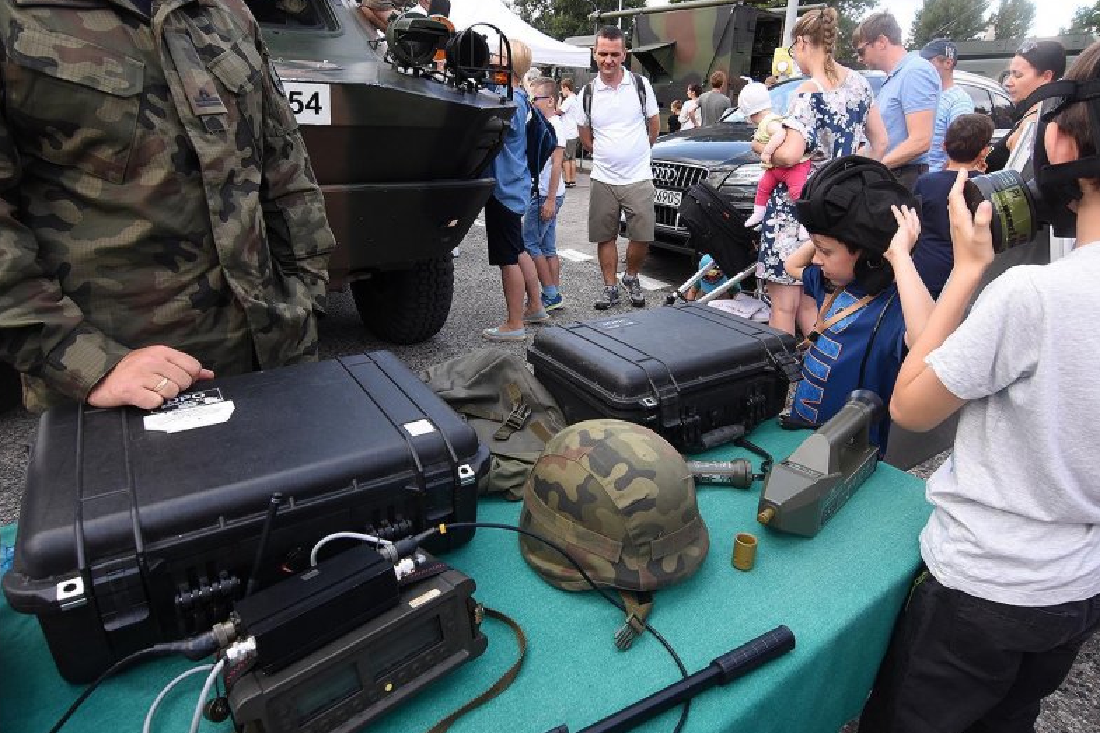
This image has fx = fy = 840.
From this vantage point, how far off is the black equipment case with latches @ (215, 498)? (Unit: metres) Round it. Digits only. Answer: 0.87
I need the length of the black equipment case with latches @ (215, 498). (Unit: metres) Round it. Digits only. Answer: 0.52
